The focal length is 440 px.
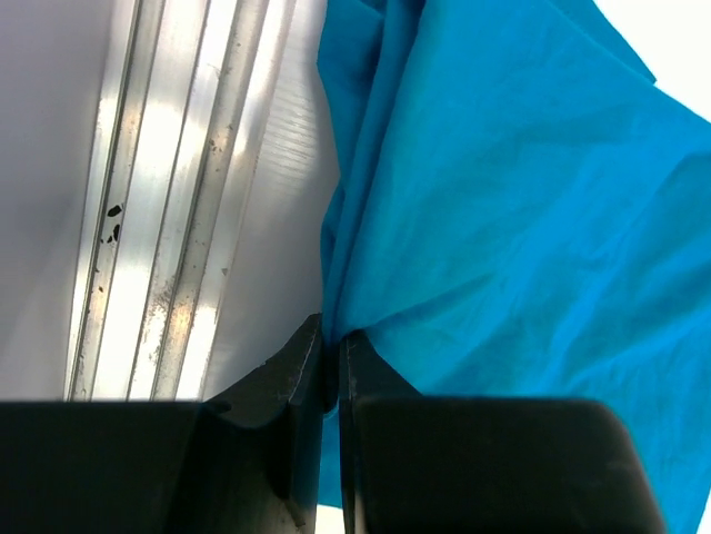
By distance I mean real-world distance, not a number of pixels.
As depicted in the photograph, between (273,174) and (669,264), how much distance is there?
7.14 inches

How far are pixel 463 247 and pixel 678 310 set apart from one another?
114 mm

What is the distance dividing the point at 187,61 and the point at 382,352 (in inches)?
4.90

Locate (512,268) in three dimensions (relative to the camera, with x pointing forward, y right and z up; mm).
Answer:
(179, 67, 2)

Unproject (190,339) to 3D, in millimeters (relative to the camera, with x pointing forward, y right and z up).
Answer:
(172, -64, -26)

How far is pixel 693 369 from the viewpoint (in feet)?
0.69

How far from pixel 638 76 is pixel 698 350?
13.3 centimetres

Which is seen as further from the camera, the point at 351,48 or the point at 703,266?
the point at 703,266

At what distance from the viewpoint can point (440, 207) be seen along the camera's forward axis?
166mm

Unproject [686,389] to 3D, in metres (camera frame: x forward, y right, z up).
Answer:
(0.210, 0.164, -0.057)

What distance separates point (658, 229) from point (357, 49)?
156 mm

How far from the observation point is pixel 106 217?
155mm

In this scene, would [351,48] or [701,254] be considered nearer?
[351,48]

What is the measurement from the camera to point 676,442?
212 mm

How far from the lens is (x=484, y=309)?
0.590 feet

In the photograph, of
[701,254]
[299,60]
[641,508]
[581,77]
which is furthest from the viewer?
[701,254]

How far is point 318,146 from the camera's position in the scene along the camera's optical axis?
15.8cm

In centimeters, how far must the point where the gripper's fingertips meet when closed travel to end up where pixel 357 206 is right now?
4.1

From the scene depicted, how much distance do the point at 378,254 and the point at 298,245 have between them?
33mm

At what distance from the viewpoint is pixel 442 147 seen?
16.1 centimetres

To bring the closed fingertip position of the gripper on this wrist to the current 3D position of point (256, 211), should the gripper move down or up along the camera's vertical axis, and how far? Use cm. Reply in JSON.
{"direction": "up", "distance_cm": 4.0}

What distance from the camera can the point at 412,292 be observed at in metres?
0.17

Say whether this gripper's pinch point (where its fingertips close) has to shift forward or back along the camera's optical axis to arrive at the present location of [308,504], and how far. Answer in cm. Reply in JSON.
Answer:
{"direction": "back", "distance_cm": 8.1}

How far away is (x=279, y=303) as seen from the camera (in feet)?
0.57

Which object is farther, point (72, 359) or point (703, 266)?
point (703, 266)

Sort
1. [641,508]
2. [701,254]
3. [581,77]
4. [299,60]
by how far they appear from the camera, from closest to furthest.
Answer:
[641,508]
[299,60]
[581,77]
[701,254]

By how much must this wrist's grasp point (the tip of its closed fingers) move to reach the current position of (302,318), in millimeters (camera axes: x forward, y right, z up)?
(29, -14, -1)
